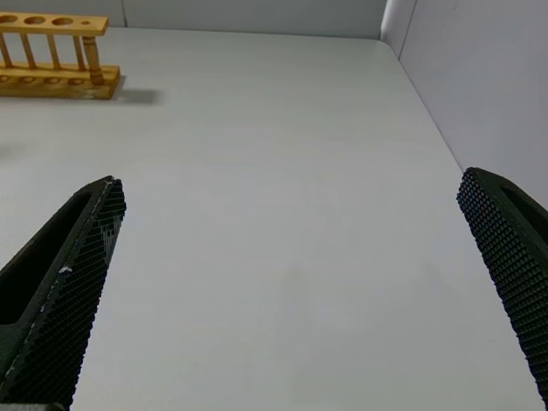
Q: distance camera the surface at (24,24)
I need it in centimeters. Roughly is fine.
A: 47 cm.
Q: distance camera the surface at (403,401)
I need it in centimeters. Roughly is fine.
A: 29 cm.
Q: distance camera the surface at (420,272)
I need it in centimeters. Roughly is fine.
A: 38 cm.
